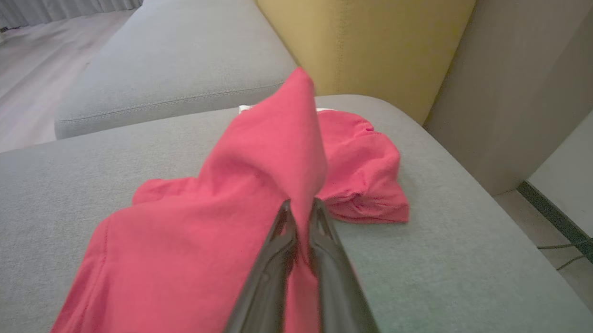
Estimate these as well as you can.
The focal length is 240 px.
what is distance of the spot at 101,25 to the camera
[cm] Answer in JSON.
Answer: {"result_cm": 235.6}
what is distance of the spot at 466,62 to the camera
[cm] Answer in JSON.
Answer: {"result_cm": 52.8}
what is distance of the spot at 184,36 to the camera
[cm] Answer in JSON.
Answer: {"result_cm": 66.5}
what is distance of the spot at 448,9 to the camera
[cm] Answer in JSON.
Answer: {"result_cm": 45.6}
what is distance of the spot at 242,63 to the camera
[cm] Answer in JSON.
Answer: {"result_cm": 55.4}
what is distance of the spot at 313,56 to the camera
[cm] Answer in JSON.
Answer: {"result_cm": 56.7}
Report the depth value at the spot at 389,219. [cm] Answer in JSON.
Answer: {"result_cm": 21.4}
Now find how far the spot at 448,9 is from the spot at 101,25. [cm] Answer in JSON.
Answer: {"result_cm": 311.5}
